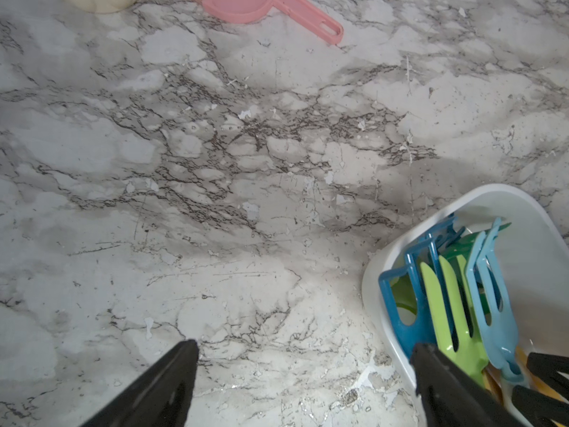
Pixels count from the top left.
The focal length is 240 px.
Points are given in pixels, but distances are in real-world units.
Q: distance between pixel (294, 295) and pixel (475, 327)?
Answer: 0.141 m
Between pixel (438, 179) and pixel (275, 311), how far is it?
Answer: 0.210 m
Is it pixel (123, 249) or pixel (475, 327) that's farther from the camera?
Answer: pixel (123, 249)
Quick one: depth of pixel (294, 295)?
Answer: 0.217 m
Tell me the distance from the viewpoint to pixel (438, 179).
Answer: 0.245 m
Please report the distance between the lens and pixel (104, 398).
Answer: 0.196 m
